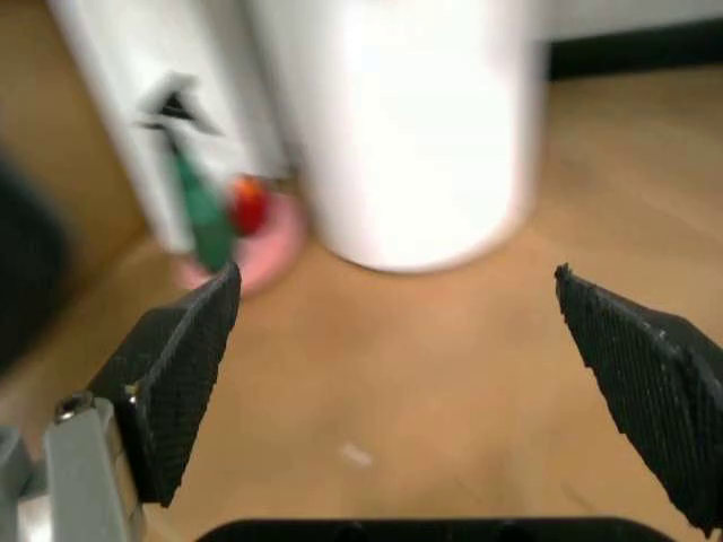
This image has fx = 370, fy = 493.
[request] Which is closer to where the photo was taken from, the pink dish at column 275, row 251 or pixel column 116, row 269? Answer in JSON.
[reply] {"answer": "pink dish at column 275, row 251"}
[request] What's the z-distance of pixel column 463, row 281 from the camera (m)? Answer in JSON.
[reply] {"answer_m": 0.440}
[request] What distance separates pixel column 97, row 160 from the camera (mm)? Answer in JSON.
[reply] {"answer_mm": 717}
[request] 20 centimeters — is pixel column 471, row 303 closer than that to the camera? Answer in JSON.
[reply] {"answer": false}
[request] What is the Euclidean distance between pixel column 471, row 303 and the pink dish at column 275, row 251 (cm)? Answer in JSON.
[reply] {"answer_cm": 30.4}
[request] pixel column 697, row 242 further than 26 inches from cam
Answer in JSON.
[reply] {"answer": false}
